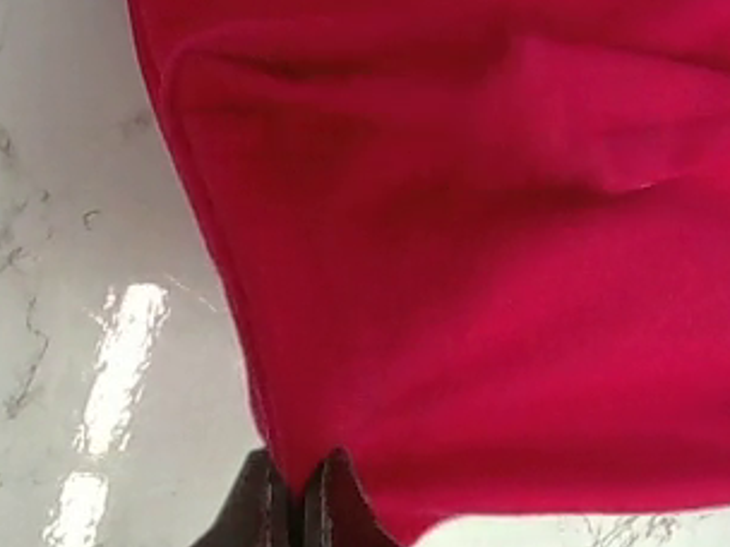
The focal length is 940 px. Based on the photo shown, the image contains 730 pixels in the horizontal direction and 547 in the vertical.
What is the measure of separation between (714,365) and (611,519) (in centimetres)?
6.9

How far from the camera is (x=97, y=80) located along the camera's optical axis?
0.653 feet

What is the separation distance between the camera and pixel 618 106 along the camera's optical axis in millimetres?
243

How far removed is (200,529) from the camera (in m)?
0.245

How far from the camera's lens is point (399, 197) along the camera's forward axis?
0.225 metres

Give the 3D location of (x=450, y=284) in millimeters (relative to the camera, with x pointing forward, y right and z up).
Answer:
(230, 20, -3)

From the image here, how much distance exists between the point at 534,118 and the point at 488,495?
0.108 metres

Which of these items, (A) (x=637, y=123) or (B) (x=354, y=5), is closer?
(B) (x=354, y=5)

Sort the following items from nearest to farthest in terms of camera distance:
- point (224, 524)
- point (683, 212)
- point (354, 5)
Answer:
1. point (224, 524)
2. point (354, 5)
3. point (683, 212)

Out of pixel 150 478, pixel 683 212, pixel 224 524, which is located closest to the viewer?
pixel 224 524

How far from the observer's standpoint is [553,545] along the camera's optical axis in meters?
0.310

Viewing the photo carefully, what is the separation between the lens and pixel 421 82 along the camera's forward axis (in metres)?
0.221

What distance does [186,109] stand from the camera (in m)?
0.202

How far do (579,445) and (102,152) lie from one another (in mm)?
160

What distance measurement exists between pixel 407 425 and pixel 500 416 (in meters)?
0.029

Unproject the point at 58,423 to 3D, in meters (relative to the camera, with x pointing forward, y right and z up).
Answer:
(0.218, -0.073, -0.036)

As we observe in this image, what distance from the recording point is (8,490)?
8.52 inches

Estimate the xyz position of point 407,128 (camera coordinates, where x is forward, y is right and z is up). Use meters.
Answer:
(0.222, 0.009, 0.033)

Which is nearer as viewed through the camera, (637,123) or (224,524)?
(224,524)

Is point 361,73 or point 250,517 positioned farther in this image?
point 361,73

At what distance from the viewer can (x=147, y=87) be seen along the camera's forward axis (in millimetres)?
201

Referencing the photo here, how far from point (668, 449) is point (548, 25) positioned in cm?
14.0

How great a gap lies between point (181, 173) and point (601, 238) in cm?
11.2
